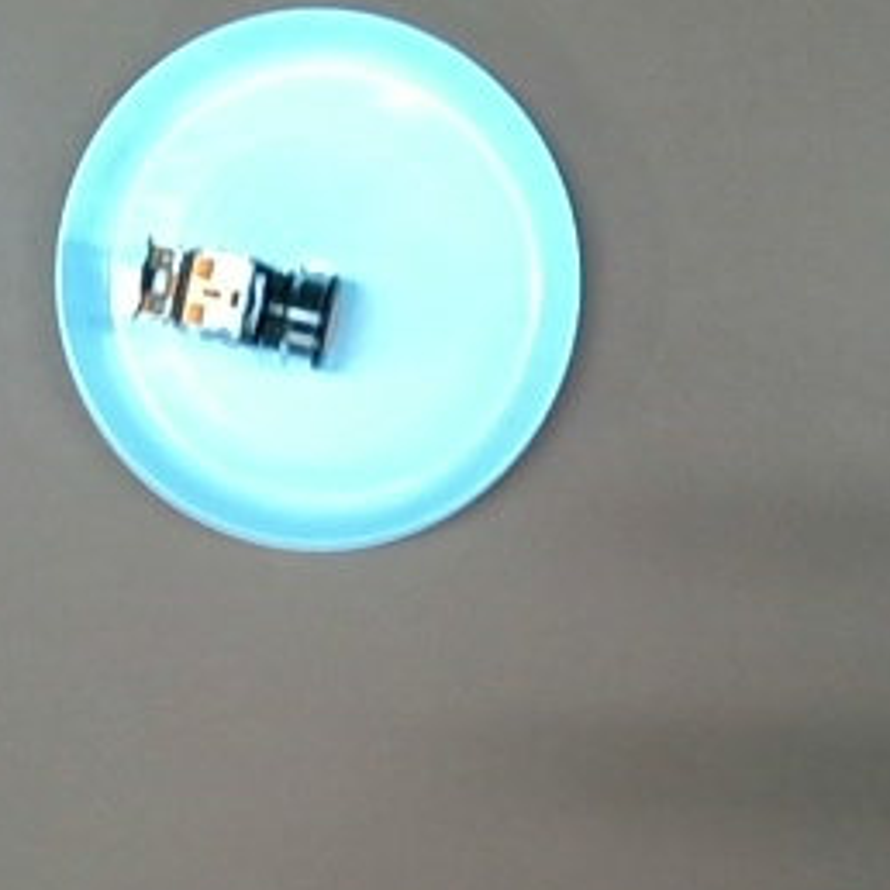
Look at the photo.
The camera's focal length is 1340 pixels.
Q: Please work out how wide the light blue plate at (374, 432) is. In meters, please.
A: 0.185 m
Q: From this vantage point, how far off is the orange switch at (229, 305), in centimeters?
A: 45.2 cm
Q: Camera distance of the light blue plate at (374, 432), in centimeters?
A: 48.9 cm
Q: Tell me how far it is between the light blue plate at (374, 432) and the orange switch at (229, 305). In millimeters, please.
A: 71 mm
